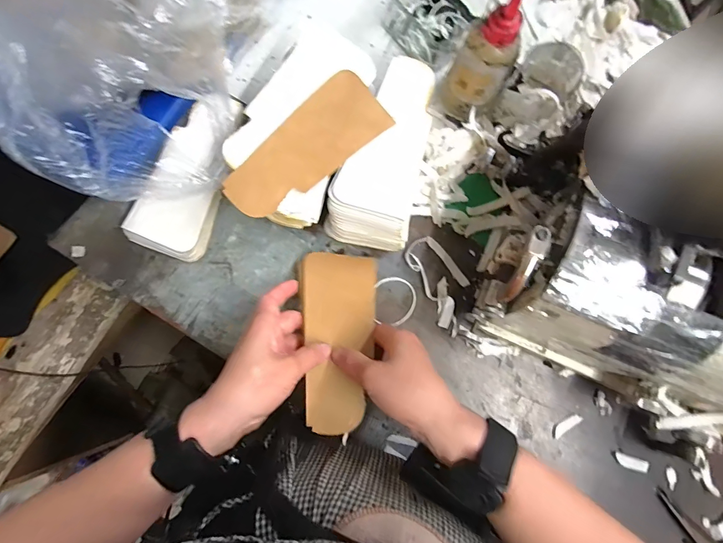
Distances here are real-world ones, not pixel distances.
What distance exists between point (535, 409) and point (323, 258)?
270mm

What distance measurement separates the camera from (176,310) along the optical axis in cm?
39.3

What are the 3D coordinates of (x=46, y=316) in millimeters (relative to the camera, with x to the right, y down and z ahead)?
(-382, 54, 447)

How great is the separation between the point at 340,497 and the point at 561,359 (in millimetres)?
258

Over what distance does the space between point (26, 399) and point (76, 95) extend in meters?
0.35

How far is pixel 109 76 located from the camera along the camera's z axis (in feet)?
0.83

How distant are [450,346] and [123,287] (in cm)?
35.3

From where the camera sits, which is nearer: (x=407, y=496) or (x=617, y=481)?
(x=407, y=496)

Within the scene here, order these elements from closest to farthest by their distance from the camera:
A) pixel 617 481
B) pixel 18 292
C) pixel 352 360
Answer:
pixel 352 360 → pixel 617 481 → pixel 18 292

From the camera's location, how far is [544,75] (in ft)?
1.45

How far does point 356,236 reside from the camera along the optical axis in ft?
1.24

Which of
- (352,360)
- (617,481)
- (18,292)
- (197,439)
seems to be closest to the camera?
(197,439)

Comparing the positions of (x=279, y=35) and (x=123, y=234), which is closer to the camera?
(x=123, y=234)

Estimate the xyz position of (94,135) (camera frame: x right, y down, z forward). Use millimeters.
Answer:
(-192, -98, 264)

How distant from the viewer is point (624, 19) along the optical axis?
469mm

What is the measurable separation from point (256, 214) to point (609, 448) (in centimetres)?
42.0

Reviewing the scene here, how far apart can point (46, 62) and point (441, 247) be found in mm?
406

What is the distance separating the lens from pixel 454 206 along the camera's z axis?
0.43 meters

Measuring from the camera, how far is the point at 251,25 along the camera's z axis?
0.40 meters

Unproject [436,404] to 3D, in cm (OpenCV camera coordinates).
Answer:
(5.3, 9.4, 26.9)

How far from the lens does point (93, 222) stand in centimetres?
40.2

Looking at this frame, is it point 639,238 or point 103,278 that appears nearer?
point 639,238

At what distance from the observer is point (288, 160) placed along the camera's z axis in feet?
1.15
